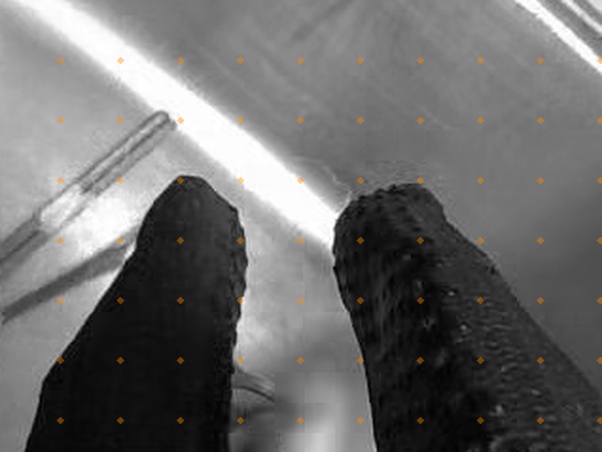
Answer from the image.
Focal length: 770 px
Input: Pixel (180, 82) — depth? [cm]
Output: 39.1 cm
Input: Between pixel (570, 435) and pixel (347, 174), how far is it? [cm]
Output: 34.9 cm
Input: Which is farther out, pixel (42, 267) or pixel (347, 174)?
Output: Pixel (347, 174)
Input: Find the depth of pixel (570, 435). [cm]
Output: 6.3 cm
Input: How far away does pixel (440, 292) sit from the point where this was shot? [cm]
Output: 7.5 cm
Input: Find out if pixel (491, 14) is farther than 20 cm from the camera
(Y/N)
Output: Y
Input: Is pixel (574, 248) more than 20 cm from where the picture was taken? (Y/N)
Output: Y
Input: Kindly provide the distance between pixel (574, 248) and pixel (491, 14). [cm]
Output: 12.5 cm
